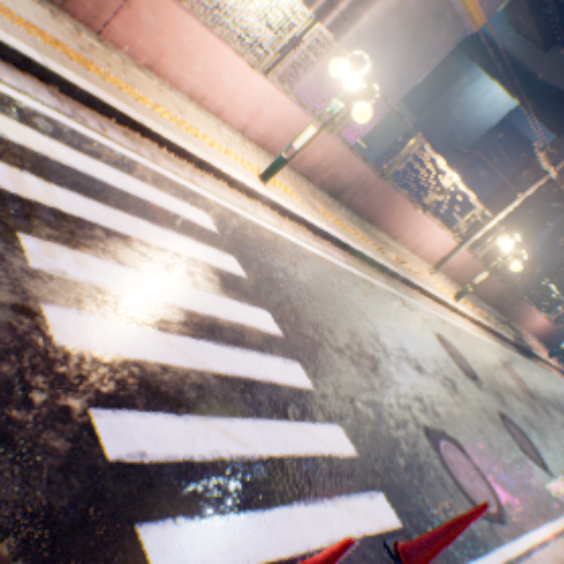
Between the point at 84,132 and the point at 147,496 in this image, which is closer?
the point at 147,496

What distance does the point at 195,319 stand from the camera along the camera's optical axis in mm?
5525

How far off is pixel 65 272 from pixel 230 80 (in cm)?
670

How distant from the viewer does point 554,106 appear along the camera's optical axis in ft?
84.1

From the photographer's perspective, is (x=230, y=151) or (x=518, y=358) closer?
(x=230, y=151)

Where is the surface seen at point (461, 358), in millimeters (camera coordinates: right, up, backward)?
(3852, -1634, -14054)

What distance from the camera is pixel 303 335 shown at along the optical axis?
24.0 ft

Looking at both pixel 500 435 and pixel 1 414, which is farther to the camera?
pixel 500 435

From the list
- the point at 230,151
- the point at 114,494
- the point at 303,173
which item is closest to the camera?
the point at 114,494

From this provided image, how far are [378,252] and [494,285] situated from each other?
1124 centimetres

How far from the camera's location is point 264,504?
4369 millimetres

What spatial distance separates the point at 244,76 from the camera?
10.4m

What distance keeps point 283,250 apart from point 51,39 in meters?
3.98

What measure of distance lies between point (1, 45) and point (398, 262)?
10837 mm

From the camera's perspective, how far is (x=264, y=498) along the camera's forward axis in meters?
4.42

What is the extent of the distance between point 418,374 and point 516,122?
33084mm

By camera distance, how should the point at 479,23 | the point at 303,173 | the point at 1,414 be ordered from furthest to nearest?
the point at 479,23 → the point at 303,173 → the point at 1,414

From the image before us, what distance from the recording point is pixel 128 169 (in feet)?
22.3

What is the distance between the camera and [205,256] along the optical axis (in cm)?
674

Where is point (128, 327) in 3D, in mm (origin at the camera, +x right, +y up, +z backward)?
(-1096, -324, -4614)

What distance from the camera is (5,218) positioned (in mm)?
4385

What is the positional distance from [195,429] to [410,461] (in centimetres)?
353

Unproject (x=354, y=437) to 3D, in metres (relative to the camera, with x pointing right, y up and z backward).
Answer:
(0.70, -1.52, -6.37)
